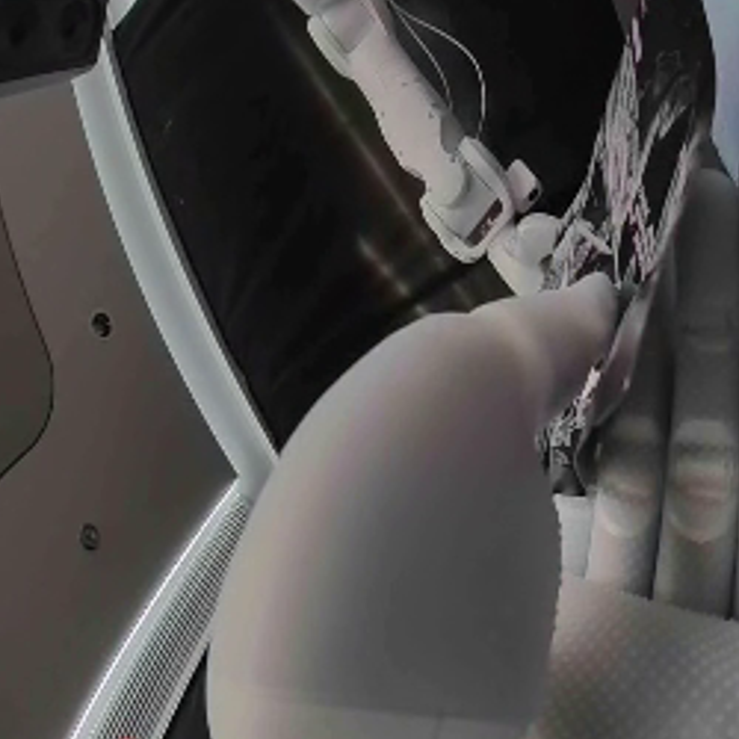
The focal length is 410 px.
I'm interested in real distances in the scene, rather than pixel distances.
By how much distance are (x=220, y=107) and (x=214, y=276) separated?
1.622 ft

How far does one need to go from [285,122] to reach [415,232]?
1.836 feet

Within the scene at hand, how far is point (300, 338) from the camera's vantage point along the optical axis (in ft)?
5.142

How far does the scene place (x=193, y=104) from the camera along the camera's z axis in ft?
4.529

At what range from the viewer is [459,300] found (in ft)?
4.535

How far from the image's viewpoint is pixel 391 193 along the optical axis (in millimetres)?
1351

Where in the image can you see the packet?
(634, 161)

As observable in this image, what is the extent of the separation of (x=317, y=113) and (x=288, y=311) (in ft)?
1.886

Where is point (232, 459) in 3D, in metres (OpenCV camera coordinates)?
(-0.547, 0.271, 1.574)

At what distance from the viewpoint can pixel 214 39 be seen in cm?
130.0

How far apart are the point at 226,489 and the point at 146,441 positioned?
1.132ft

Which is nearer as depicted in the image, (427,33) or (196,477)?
(427,33)

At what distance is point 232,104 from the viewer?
135.7 cm

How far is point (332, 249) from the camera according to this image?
4.733ft

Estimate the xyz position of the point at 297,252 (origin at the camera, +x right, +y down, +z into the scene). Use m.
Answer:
(-0.270, -0.332, 1.468)

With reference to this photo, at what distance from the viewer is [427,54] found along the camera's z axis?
1162 mm
